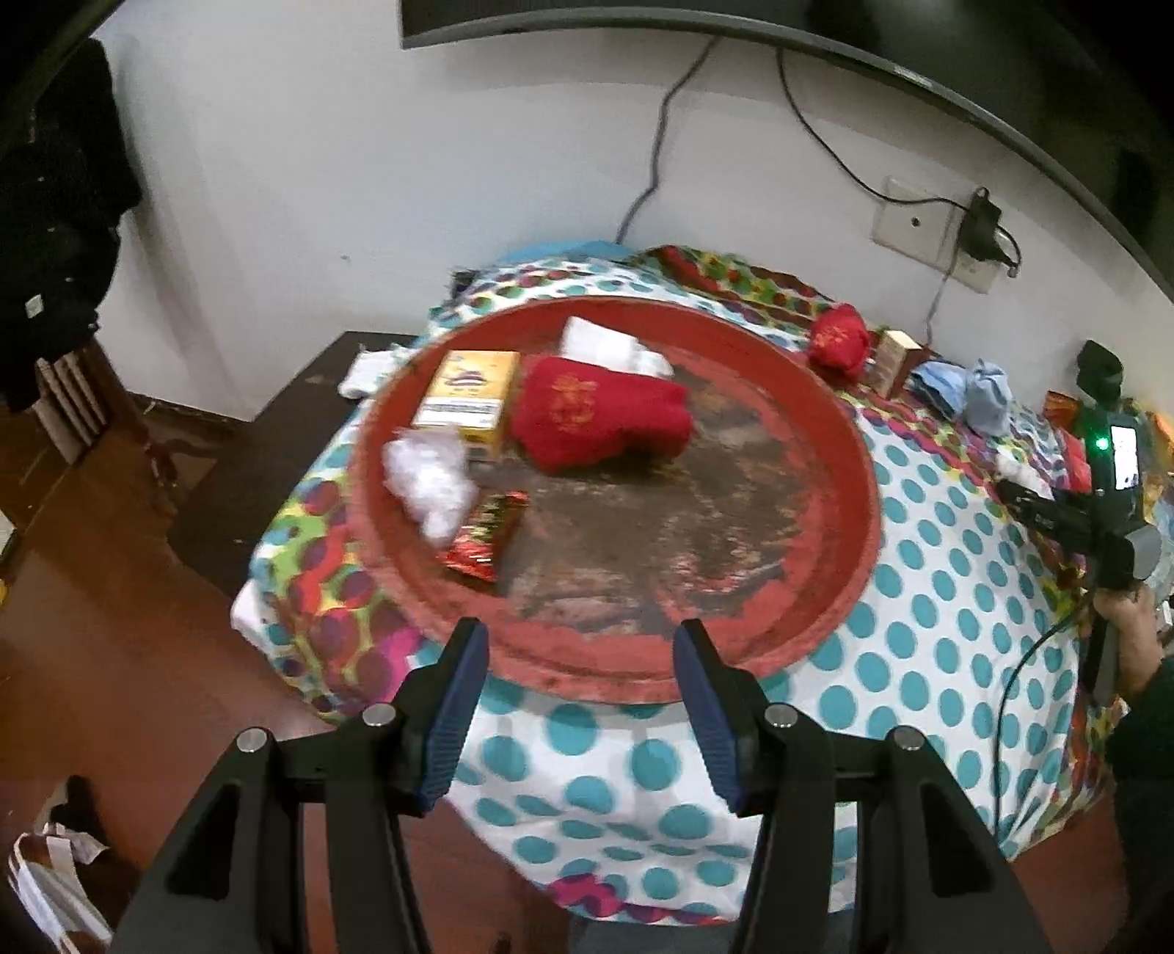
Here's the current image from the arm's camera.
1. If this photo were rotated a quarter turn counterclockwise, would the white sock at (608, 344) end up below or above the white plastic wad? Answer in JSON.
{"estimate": "above"}
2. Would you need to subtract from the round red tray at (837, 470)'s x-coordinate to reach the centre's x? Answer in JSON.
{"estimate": "yes"}
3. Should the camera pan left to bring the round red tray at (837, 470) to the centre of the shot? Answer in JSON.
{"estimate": "no"}
